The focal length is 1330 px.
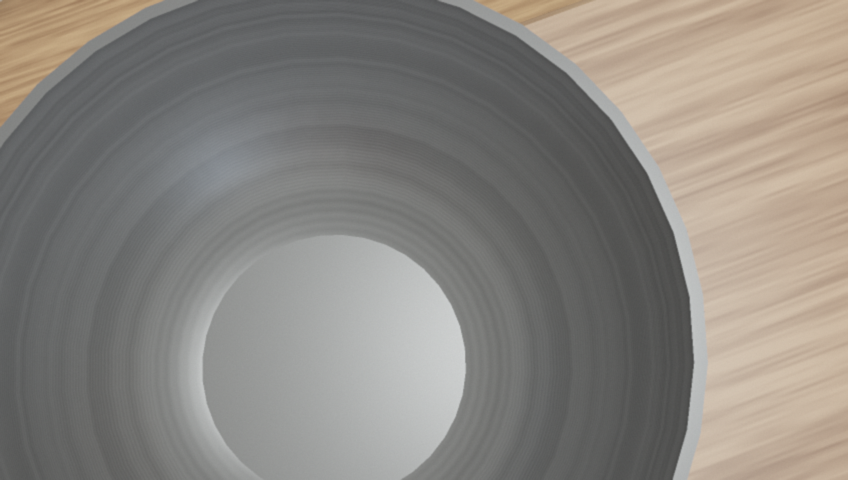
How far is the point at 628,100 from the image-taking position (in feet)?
1.23

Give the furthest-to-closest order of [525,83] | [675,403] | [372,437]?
[372,437] → [525,83] → [675,403]

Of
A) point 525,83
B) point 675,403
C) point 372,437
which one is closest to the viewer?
point 675,403

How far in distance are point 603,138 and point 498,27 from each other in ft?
0.12

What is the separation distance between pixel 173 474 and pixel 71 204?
7.5 centimetres

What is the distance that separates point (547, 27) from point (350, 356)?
0.356ft

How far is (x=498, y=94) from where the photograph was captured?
33.2 cm

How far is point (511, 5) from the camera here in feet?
4.22

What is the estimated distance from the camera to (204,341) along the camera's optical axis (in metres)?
0.36

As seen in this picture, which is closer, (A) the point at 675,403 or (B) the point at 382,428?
(A) the point at 675,403

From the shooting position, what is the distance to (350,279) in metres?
0.36

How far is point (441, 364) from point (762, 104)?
116 mm

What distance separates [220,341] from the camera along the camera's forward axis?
1.178ft

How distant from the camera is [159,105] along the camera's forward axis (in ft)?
1.10

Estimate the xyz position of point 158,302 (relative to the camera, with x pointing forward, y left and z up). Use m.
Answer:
(0.357, 0.071, -0.017)

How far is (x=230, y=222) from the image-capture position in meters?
0.36

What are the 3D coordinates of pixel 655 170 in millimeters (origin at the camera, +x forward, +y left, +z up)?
(302, -53, 16)

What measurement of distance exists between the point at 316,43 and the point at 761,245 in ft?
0.44

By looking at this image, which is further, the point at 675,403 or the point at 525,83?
the point at 525,83

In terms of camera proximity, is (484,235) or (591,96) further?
(484,235)

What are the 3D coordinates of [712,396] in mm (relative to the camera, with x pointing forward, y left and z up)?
(359, -78, -42)

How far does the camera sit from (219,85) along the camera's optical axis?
33.9 cm

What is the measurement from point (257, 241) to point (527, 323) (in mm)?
77
